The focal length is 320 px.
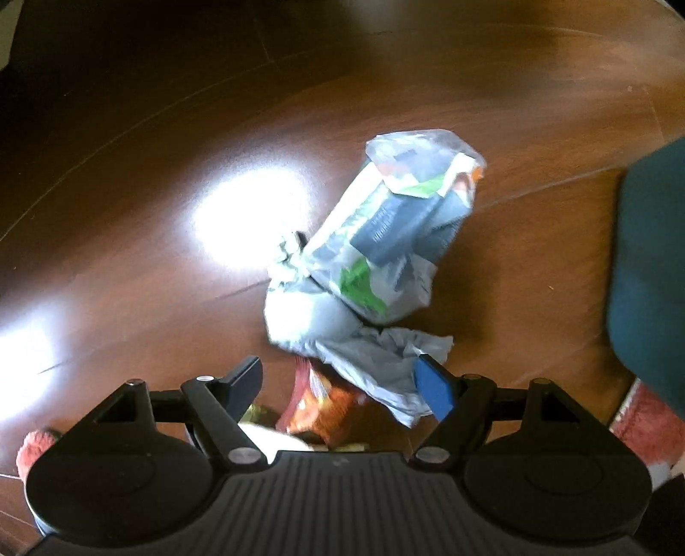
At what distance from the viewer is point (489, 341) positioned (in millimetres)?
201

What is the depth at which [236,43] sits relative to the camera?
0.156m

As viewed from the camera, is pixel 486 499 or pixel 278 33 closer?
pixel 486 499

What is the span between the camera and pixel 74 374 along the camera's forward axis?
0.189m

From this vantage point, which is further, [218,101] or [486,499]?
[218,101]

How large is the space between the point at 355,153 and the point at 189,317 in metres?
0.146

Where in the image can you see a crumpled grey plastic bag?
(380, 256)

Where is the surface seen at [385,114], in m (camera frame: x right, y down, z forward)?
(0.028, -0.105, 0.173)

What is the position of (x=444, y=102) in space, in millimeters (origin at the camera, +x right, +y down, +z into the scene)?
(68, -119, 173)

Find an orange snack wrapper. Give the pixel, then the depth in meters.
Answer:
(321, 406), 0.185 meters

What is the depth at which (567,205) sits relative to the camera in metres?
0.188

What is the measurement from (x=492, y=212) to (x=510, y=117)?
0.243ft

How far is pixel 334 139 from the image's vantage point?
0.573 feet

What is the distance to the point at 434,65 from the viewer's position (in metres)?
0.168

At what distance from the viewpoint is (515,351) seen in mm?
204

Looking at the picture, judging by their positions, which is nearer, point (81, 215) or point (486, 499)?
point (486, 499)

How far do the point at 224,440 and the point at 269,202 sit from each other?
14.3cm

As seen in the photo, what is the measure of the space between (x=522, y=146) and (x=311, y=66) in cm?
15.2

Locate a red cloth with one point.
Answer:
(646, 427)

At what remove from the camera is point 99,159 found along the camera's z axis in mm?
163
